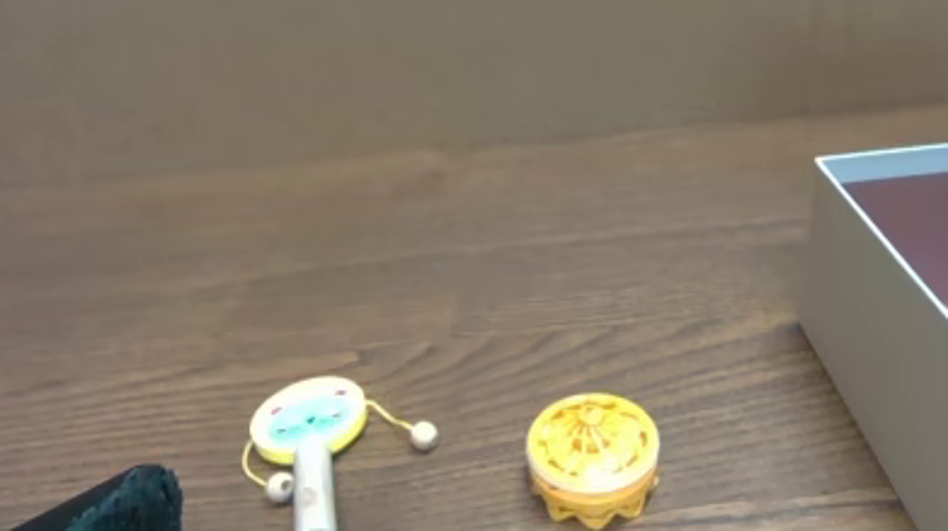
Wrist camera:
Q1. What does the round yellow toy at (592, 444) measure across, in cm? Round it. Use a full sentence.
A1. The true width of the round yellow toy at (592, 444) is 5 centimeters.

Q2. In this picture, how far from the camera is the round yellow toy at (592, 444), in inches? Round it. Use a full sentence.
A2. The z-distance from the camera to the round yellow toy at (592, 444) is 12 inches.

